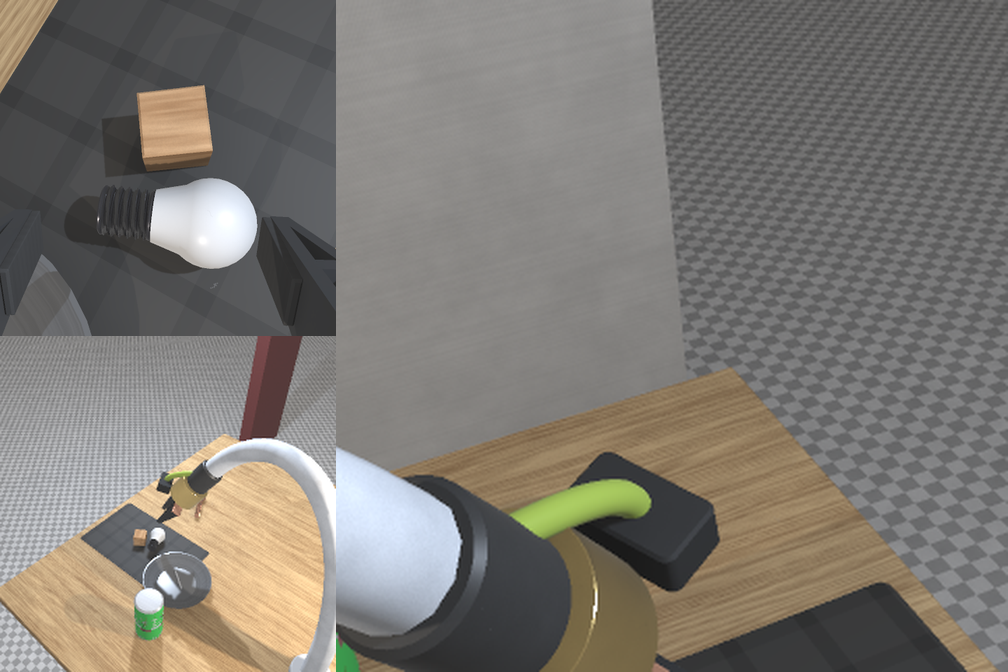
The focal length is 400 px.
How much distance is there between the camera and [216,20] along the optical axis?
245mm

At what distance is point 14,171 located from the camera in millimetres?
227

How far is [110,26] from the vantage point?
24.6cm

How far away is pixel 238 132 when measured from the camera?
230 mm

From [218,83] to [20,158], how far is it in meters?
0.123

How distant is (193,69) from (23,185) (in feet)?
0.392

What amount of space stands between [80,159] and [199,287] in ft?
0.315

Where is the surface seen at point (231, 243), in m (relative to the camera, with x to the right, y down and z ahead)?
(0.027, 0.033, 0.178)

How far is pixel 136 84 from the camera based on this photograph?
237 millimetres

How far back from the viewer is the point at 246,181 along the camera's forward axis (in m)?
0.224

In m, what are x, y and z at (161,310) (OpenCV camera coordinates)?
(-0.004, 0.074, 0.210)

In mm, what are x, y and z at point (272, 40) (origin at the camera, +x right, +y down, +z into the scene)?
(61, -75, 242)

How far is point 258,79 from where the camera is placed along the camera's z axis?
0.776ft

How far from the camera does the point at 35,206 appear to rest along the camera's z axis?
0.223 meters

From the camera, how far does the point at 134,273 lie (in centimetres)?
21.4
